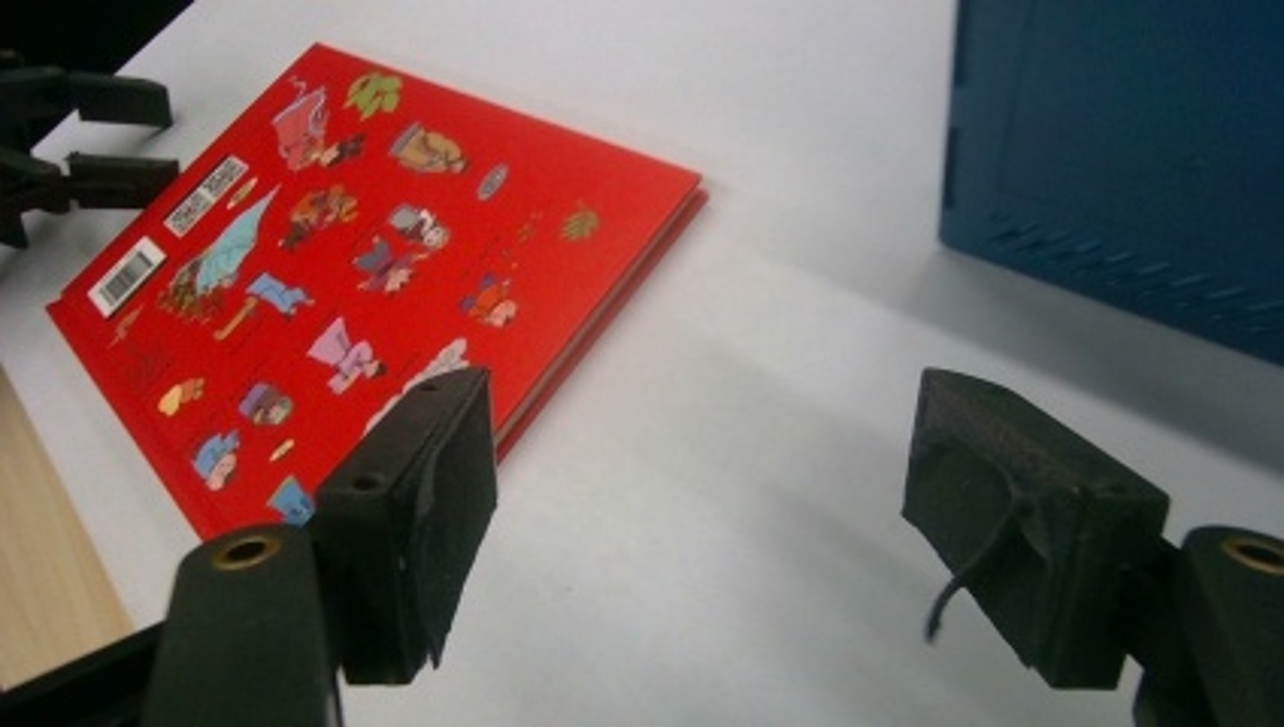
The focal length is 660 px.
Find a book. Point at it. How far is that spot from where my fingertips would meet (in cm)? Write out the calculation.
Where the fingertips would meet: pixel (693, 402), depth: about 11.2 cm
Book: pixel (398, 234), depth: about 23.3 cm
Forward = object depth - fingertip depth = 23.3 - 11.2 = 12.1 cm
Right of the fingertips: about -9.5 cm
Down from the fingertips: about -5.2 cm
Total distance = sqrt(forward^2 + right^2 + down^2) = sqrt(12.1^2 + (-9.5)^2 + (-5.2)^2) = 16.2 cm
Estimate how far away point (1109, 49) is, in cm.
10.4
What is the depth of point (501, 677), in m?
0.159
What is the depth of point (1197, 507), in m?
0.127
